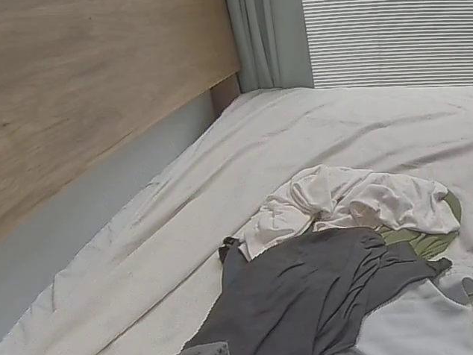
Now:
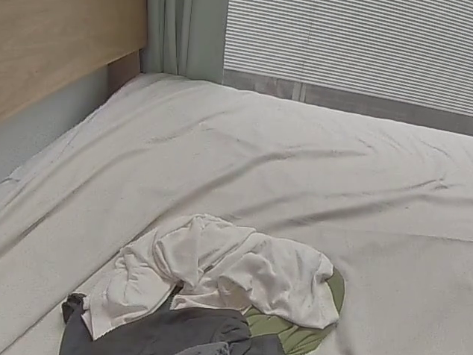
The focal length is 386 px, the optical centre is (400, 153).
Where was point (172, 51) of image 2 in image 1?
[265, 68]
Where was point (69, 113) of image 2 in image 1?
[191, 130]
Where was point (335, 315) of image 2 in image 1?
[456, 223]
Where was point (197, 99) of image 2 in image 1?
[296, 100]
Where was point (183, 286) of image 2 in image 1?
[321, 214]
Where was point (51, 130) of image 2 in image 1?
[177, 147]
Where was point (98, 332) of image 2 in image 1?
[253, 254]
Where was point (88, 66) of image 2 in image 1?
[198, 88]
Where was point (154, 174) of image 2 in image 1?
[276, 155]
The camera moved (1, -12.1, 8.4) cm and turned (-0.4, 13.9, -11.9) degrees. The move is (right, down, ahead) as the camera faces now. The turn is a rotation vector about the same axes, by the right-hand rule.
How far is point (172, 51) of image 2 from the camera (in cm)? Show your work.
In image 1: (265, 68)
Lens distortion: too large to triangulate
Depth ≈ 112.5 cm
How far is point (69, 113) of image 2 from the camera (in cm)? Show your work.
In image 1: (191, 130)
Lens distortion: too large to triangulate
Depth ≈ 80.3 cm
